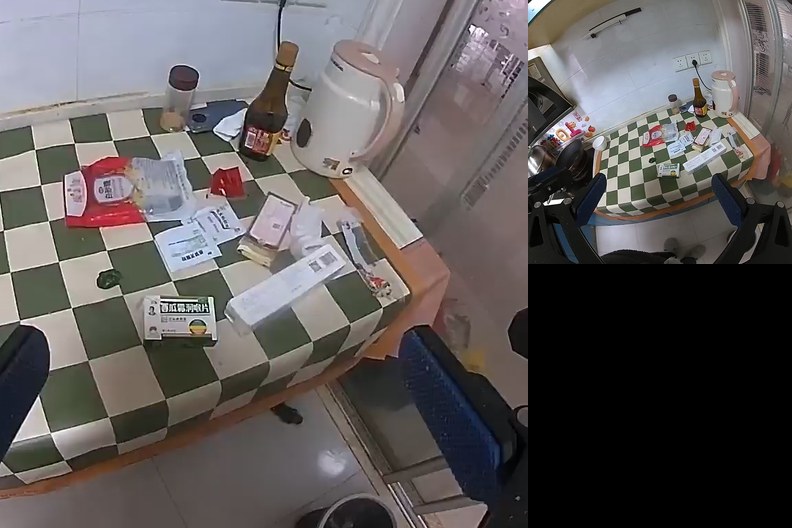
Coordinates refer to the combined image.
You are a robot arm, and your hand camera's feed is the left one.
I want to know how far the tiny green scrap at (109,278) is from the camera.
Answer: ~0.513 metres
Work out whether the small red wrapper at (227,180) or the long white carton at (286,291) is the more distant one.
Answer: the small red wrapper
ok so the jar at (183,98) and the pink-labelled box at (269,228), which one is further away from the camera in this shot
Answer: the jar
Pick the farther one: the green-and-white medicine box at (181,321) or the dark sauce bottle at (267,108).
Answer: the dark sauce bottle
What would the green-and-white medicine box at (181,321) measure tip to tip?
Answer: ~0.090 metres
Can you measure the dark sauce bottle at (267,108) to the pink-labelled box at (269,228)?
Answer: ~0.221 metres
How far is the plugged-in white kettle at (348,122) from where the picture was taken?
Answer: ~0.689 metres
